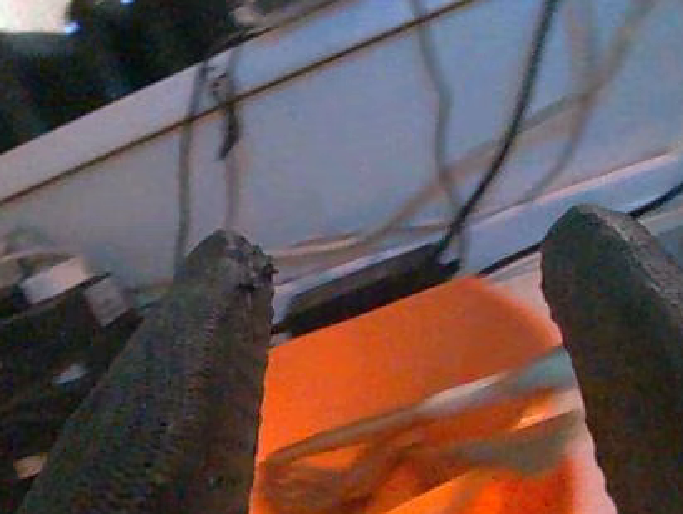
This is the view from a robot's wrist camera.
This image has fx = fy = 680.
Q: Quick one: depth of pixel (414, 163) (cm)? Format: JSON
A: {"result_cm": 51.5}
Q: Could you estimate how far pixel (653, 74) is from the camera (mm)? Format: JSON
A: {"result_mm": 458}
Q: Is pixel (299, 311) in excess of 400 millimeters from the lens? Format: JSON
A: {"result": true}
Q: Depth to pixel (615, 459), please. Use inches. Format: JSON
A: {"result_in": 3.2}
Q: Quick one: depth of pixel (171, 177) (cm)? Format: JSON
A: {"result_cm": 56.9}
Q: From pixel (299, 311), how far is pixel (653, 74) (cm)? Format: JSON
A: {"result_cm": 30.9}
